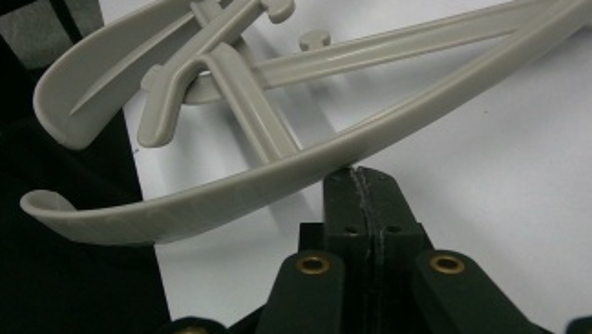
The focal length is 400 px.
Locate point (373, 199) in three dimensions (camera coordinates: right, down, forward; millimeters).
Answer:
(16, 7, 80)

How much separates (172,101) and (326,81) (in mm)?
54

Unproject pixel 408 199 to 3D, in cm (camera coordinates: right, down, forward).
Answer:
(3.2, 0.9, 11.2)

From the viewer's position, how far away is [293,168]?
0.08 metres

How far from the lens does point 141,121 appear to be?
114mm

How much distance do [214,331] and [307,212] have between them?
0.175 ft

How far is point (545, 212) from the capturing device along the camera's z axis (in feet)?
0.33

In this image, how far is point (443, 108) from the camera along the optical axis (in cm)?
8.5

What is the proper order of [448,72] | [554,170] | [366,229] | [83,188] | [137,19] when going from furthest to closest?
[83,188] > [137,19] > [448,72] > [554,170] > [366,229]

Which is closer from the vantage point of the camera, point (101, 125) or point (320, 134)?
point (320, 134)

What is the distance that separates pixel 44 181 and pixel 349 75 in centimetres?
21.3

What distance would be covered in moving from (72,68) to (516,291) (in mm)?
154

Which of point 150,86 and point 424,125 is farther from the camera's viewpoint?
point 150,86

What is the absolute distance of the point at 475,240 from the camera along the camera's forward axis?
10.1 cm

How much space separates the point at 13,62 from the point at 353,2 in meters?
0.40

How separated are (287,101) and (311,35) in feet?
0.09

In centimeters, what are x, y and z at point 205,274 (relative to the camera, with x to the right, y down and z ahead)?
(-2.6, 3.2, 11.8)

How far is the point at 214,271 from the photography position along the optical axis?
0.12m

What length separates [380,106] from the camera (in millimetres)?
129

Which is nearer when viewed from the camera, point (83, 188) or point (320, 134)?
point (320, 134)

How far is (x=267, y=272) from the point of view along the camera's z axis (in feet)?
0.37

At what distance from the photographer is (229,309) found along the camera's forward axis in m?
0.11

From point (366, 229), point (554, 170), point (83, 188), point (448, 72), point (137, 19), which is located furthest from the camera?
point (83, 188)
